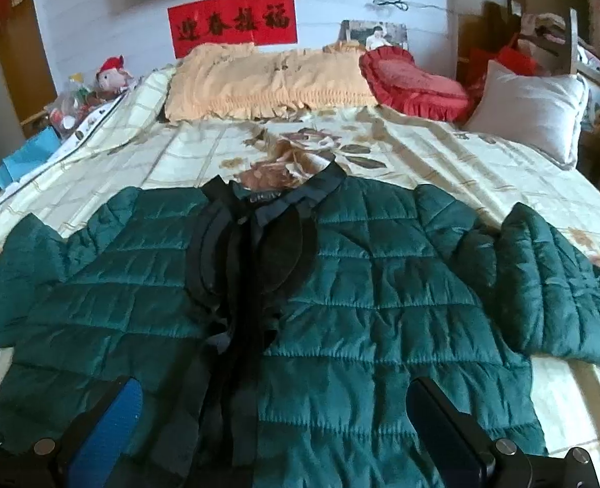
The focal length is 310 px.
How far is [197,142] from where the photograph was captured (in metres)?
0.597

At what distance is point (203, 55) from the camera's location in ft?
3.077

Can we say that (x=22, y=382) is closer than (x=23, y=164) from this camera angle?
Yes

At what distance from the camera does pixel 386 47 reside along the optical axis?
3.313ft

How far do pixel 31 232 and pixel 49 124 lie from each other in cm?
102.3

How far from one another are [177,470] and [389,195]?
0.313 metres

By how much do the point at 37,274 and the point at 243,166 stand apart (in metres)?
0.337

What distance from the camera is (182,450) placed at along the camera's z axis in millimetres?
142

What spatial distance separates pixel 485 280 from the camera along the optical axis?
22.4cm

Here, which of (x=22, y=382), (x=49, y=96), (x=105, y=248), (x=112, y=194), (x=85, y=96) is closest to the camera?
(x=22, y=382)

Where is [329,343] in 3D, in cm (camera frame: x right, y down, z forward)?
(2.1, 6.7, 20.5)

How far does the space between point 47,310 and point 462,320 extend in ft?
1.206

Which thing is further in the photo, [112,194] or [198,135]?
[198,135]

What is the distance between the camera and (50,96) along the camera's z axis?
3.420 feet

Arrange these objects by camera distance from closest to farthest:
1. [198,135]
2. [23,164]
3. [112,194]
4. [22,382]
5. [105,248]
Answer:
1. [22,382]
2. [105,248]
3. [112,194]
4. [198,135]
5. [23,164]

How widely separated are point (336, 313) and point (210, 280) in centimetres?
10.7

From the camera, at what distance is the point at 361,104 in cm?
87.5

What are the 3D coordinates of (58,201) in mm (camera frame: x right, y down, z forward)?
(-471, -104, 484)

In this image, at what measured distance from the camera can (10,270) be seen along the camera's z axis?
0.244m

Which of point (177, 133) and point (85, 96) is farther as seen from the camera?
point (85, 96)

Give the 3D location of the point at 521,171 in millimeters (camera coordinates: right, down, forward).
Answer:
(431, -157, 488)

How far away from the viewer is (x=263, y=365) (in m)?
0.189

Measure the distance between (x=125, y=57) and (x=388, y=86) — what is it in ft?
3.434
